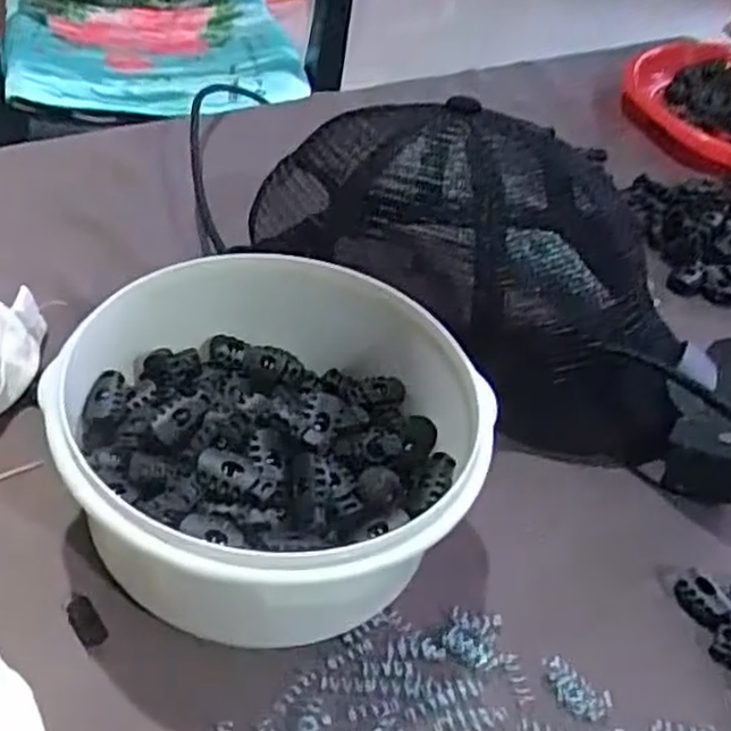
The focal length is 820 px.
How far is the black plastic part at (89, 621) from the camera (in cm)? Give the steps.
Endpoints: (71, 597), (100, 646)
True span ~ 2.2 cm
Span in pixels = sqrt((100 - 71)**2 + (646 - 597)**2) = 57 px
Distance = focal length * true span / span in pixels = 820 * 2.2 / 57 = 31.6 cm
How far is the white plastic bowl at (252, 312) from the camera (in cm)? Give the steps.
Endpoints: (41, 416), (498, 416)
True span ~ 18.7 cm
Span in pixels = 498 - 41 = 457 px
Distance = focal length * true span / span in pixels = 820 * 18.7 / 457 = 33.6 cm
